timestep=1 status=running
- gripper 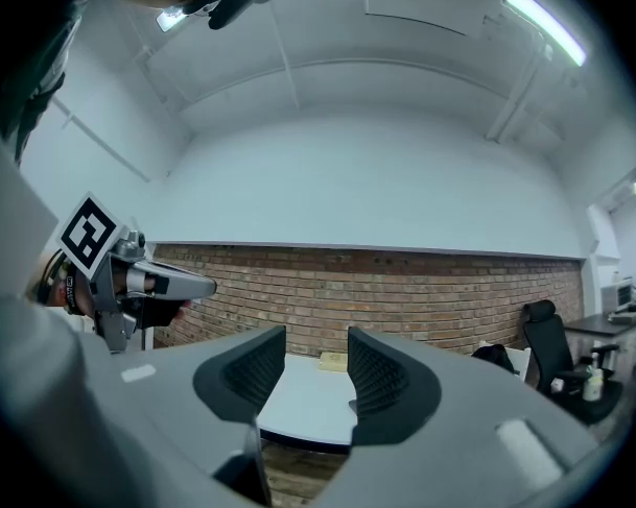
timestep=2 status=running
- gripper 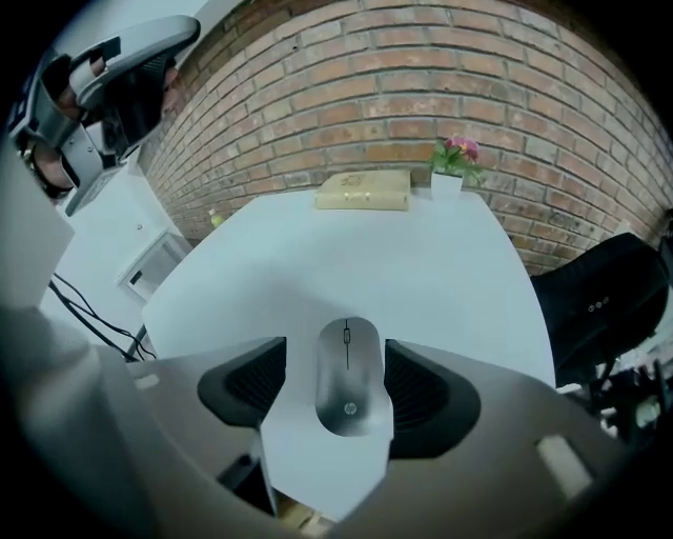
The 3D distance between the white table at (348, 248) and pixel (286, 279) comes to 0.12m.
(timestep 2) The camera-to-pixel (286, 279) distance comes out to 0.25m.
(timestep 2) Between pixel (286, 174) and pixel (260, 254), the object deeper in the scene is pixel (286, 174).
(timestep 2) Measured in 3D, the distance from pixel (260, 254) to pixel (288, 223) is 0.11m.
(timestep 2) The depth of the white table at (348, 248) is 0.27m.
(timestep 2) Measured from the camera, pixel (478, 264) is 0.19m away.
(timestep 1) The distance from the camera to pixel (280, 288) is 1.02m.
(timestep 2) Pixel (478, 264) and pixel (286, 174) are 0.60m apart.
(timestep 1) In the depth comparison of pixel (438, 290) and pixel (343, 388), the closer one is pixel (343, 388).
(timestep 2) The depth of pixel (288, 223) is 0.38m.
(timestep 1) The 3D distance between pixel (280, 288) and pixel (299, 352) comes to 0.42m.
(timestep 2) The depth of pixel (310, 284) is 0.23m.
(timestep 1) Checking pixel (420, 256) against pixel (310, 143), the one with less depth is pixel (420, 256).
